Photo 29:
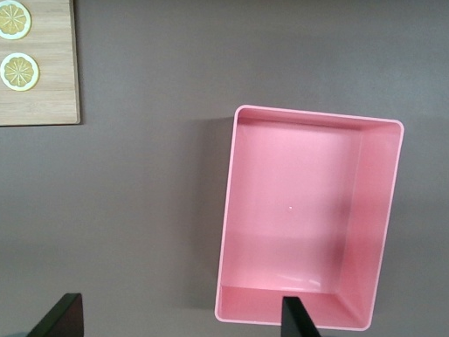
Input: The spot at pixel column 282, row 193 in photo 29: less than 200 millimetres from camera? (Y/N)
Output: N
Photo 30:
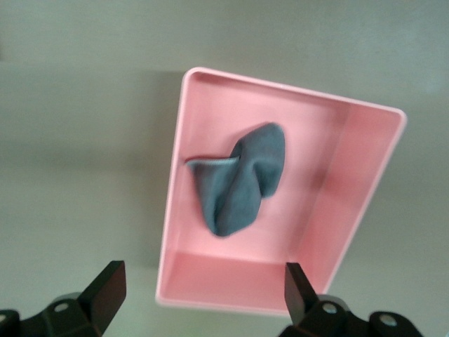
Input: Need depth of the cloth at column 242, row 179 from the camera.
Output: Its depth is about 373 millimetres.
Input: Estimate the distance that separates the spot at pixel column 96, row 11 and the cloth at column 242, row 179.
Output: Roughly 275 millimetres.
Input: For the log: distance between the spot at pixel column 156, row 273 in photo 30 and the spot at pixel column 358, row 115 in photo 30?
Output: Roughly 423 millimetres in a straight line.
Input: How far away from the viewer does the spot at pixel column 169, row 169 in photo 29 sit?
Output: The spot at pixel column 169, row 169 in photo 29 sits about 572 millimetres away.
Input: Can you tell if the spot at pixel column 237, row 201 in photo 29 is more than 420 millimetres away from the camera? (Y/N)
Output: Y
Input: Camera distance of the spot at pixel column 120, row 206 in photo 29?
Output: Estimated at 572 millimetres.
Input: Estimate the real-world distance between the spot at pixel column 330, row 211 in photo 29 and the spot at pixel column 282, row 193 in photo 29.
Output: They're about 91 millimetres apart.
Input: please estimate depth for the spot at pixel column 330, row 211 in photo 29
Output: 599 millimetres from the camera.
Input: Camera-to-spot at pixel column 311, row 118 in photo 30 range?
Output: 390 millimetres or so.
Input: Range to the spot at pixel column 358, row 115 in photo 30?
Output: Roughly 369 millimetres.
